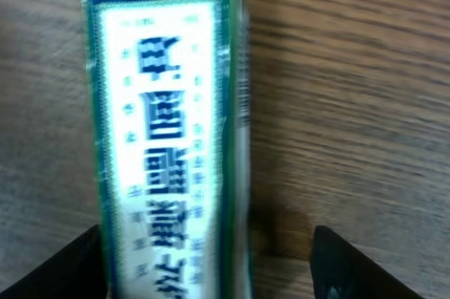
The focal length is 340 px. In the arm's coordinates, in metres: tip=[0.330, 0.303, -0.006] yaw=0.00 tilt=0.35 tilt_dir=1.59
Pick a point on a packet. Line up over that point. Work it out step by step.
Packet: pixel (166, 17)
Going straight down, the gripper lands at: (210, 241)
Offset right in the image: about -0.007 m
Offset up in the image: about 0.055 m
Image right, in the arm's axes = (cos(yaw), sin(yaw)) = (cos(0.00), sin(0.00)) = (1.000, 0.000)
Image up, in the arm's axes = (-sin(yaw), cos(yaw)) = (0.000, 1.000)
Move = offset right * image right + offset up * image up = -0.007 * (1.000, 0.000) + 0.055 * (0.000, 1.000) = (-0.007, 0.055) m
Goal = tip + move = (0.330, 0.303) + (-0.007, 0.055) = (0.323, 0.358) m
Distance to move = sqrt((-0.007)^2 + 0.055^2) = 0.055 m
Lined up already (within 0.02 m)? 0.055 >= 0.02, so no
